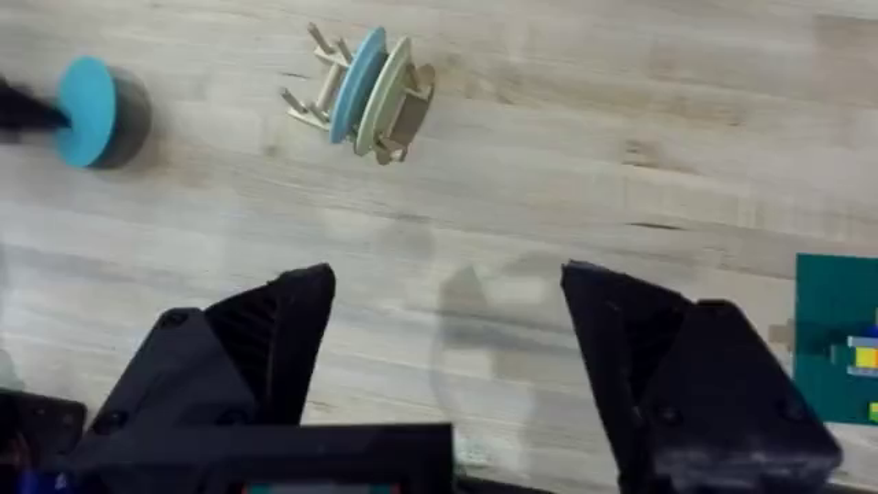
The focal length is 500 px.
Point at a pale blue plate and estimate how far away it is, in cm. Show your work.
Position in the image: (371, 56)
Edges: (333, 143), (382, 28)
Size in the image = √((382 - 333)² + (143 - 28)²) = 125 px
True size ≈ 10.7 cm
Depth = focal length · true size / size in the image = 500 · 10.7 / 125 = 42.8 cm
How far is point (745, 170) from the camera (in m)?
0.503
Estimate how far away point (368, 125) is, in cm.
42.4
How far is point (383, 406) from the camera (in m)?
0.509
